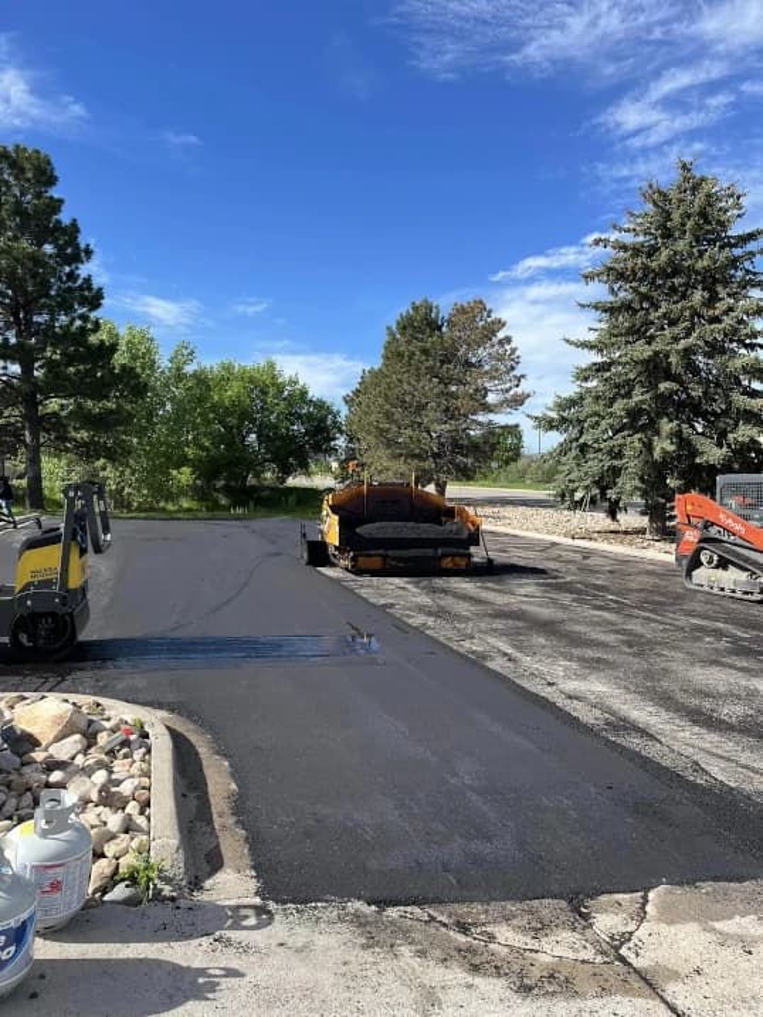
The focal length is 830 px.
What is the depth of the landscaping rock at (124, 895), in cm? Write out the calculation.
Edges: (103, 897), (142, 900)
Physical size ≈ 16.6 cm
Apparent size = √((142 − 103)² + (900 − 897)²) = 39 px
Distance from the camera = focal length × physical size ÷ apparent size = 830 × 16.6 ÷ 39 = 353.3 cm
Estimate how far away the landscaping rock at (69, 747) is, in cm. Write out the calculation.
Edges: (51, 757), (86, 739)
Physical size ≈ 24.6 cm
Apparent size = √((86 − 51)² + (757 − 739)²) = 39 px
Distance from the camera = focal length × physical size ÷ apparent size = 830 × 24.6 ÷ 39 = 523.5 cm
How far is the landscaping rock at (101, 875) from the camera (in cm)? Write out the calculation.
Edges: (102, 857), (96, 896)
Physical size ≈ 17.7 cm
Apparent size = √((102 − 96)² + (896 − 857)²) = 39 px
Distance from the camera = focal length × physical size ÷ apparent size = 830 × 17.7 ÷ 39 = 376.7 cm
